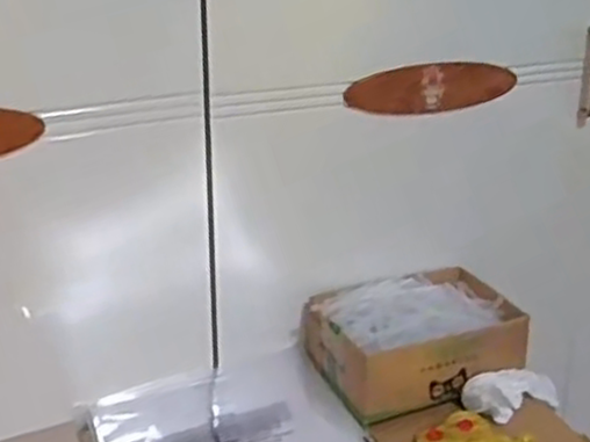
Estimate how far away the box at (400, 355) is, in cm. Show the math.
Edge pixels: (313, 367), (526, 314)
Physical size ≈ 21.4 cm
Size in pixels = √((526 - 313)² + (367 - 314)²) = 219 px
Focal length ≈ 800 px
Depth = focal length × physical size / size in pixels = 800 × 21.4 / 219 = 78.2 cm
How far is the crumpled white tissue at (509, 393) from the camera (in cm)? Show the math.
Edge pixels: (462, 406), (554, 385)
Physical size ≈ 8.8 cm
Size in pixels = √((554 - 462)² + (406 - 385)²) = 94 px
Depth = focal length × physical size / size in pixels = 800 × 8.8 / 94 = 74.9 cm
